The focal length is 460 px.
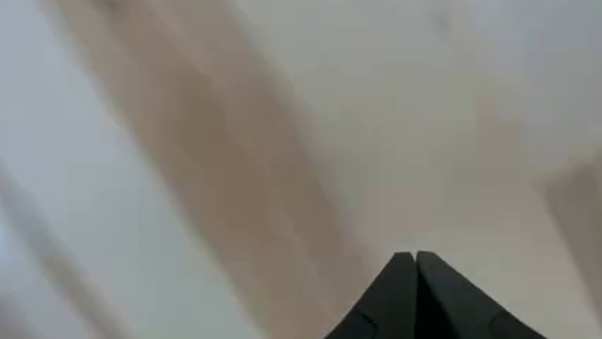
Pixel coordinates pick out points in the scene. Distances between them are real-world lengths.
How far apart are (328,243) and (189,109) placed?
52mm

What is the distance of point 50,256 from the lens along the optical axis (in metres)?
0.139

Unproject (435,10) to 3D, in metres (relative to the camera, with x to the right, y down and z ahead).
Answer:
(0.034, -0.040, 0.113)

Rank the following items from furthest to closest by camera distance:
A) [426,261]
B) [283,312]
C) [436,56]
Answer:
[283,312] > [436,56] > [426,261]

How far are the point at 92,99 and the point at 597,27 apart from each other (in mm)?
131

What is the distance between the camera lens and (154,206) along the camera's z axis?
13.3 centimetres

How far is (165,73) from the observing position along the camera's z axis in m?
0.124

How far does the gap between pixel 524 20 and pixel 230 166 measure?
0.280ft

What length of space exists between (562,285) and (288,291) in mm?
81

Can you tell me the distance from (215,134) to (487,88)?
0.073 meters

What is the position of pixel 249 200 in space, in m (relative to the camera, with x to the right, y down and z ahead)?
(-0.014, 0.009, 0.129)

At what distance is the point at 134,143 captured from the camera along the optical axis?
12.9 cm

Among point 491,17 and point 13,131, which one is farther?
point 13,131

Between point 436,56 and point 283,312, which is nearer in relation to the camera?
point 436,56

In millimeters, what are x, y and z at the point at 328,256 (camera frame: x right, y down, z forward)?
(8, 25, 130)

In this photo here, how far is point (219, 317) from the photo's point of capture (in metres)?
0.138

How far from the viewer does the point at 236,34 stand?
0.395 feet

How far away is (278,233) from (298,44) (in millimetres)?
51

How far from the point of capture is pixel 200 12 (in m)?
0.120

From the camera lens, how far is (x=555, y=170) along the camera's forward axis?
0.118 m

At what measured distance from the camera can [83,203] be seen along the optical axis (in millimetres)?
135

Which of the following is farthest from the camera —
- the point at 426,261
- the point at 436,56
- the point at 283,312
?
the point at 283,312

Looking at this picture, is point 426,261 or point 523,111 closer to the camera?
point 426,261
